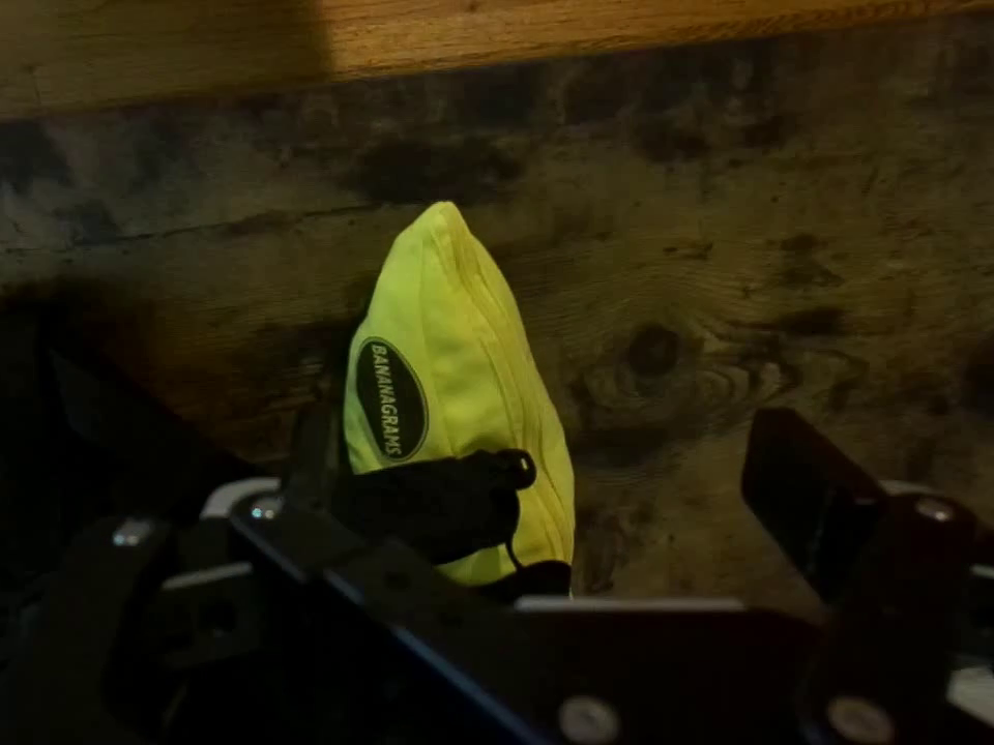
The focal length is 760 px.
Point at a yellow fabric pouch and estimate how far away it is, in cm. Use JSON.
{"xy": [445, 399], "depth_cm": 28.3}
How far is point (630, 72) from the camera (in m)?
0.31
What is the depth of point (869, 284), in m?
0.35
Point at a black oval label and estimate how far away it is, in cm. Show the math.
Position in the image: (390, 394)
Opposite edges: (370, 339), (412, 453)
Size in the image = √((412 − 370)² + (453 − 339)²) = 121 px
True size ≈ 4.8 cm
Distance from the camera = focal length × true size ÷ size in the image = 760 × 4.8 ÷ 121 = 30.1 cm
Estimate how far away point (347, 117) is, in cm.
30.6
